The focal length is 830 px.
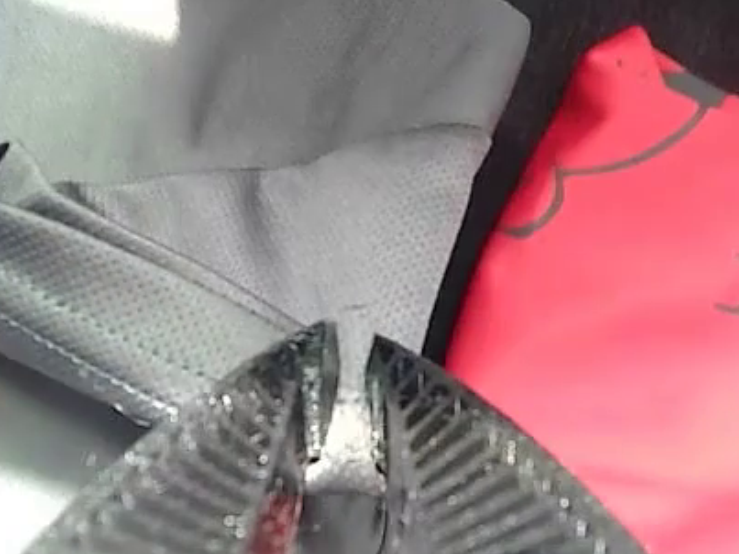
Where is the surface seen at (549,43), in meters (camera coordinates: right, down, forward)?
(0.051, -0.067, 0.234)

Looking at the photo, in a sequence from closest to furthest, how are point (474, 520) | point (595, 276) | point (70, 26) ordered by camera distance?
point (474, 520) → point (70, 26) → point (595, 276)

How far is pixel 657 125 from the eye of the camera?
0.21 metres

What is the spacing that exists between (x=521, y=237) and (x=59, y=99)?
11.7 cm

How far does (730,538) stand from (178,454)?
181 mm

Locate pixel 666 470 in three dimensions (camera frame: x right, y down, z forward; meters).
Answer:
(0.076, 0.049, 0.217)

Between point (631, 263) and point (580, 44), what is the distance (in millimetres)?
67

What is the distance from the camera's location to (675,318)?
0.698 ft

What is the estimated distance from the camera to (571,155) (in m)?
0.22

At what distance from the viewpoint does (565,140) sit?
0.22m

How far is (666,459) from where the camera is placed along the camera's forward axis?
217 millimetres

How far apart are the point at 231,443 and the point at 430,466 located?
0.02 metres

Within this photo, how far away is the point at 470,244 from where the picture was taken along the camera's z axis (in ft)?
0.77

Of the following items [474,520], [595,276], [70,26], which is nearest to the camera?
[474,520]

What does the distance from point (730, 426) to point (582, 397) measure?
39 millimetres

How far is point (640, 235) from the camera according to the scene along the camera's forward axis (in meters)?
0.21

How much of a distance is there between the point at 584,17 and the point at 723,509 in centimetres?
13.8

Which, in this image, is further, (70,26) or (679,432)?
(679,432)

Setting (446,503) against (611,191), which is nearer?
(446,503)

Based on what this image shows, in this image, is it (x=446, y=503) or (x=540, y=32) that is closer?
(x=446, y=503)

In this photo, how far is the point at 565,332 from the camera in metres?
0.22

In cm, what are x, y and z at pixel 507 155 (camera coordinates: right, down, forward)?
(3.9, -3.5, 23.5)

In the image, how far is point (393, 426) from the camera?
0.10 meters
